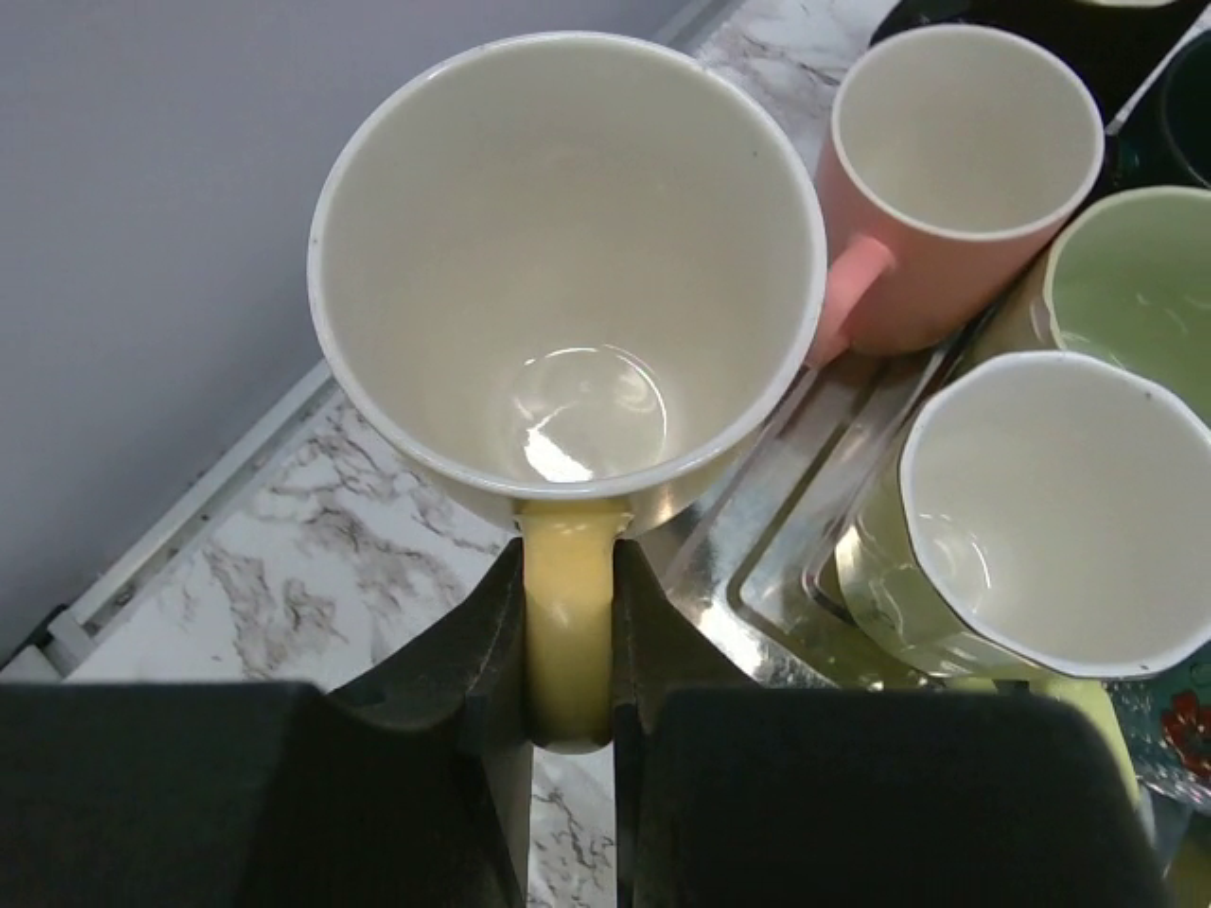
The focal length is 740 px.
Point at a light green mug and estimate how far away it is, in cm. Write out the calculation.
Pixel: (1090, 581)
Edge pixels: (979, 678), (1148, 380)
Apparent span = √((1148 - 979)² + (678 - 380)²) = 343 px
Actual span ≈ 8.9 cm
Depth = focal length × actual span / apparent span = 740 × 8.9 / 343 = 19.2 cm
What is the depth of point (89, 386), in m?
0.279
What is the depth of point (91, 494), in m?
0.309
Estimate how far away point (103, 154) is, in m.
0.232
